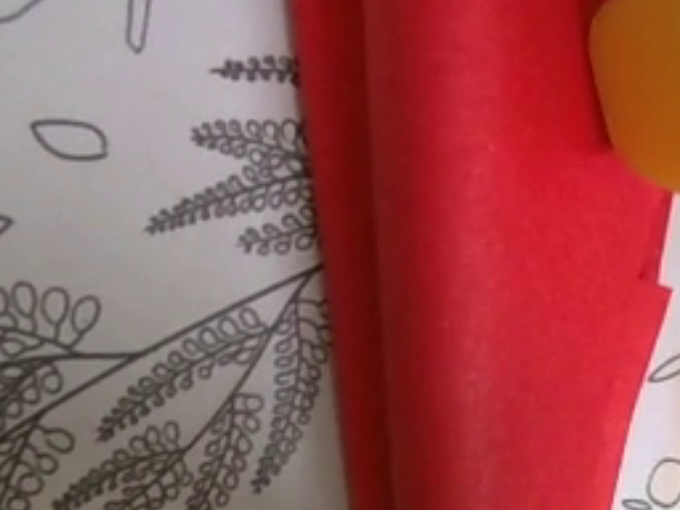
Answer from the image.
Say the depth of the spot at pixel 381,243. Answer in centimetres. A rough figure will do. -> 9 cm
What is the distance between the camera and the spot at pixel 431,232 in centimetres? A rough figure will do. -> 9 cm
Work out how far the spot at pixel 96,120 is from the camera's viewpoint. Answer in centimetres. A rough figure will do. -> 8 cm
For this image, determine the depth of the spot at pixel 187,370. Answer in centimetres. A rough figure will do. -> 8 cm
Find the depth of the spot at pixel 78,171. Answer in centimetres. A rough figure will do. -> 8 cm
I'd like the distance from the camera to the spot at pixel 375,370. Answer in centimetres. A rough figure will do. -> 9 cm
